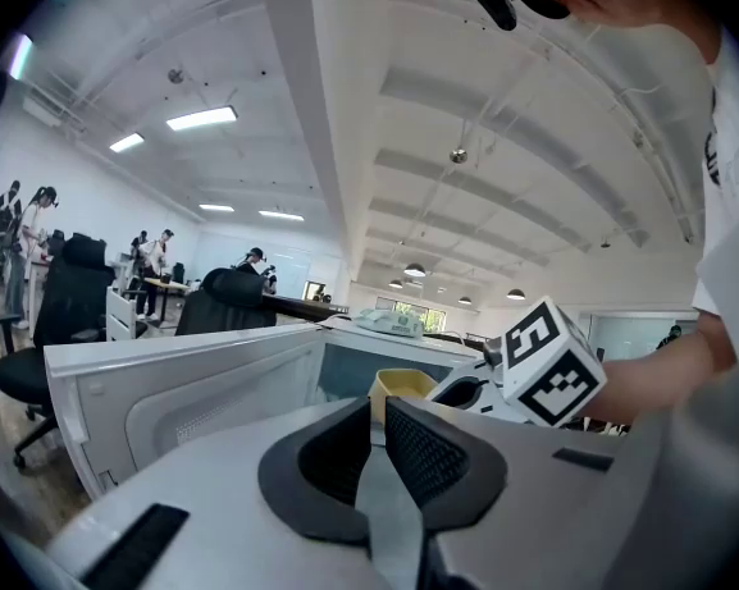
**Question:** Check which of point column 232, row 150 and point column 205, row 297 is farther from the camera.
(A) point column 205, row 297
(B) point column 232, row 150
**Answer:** (B) point column 232, row 150

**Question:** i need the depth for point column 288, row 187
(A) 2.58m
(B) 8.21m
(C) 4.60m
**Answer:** (C) 4.60m

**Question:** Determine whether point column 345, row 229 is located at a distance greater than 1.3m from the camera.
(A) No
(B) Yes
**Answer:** (B) Yes

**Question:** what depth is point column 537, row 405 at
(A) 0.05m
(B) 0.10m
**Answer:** (B) 0.10m

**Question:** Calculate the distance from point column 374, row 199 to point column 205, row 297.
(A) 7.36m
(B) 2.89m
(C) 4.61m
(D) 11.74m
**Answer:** (C) 4.61m

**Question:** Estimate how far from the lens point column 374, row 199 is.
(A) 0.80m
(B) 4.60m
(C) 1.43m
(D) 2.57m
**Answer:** (B) 4.60m

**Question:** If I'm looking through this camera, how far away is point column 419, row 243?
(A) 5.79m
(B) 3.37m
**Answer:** (A) 5.79m

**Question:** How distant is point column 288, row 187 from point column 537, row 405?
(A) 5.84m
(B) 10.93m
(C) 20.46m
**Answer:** (A) 5.84m

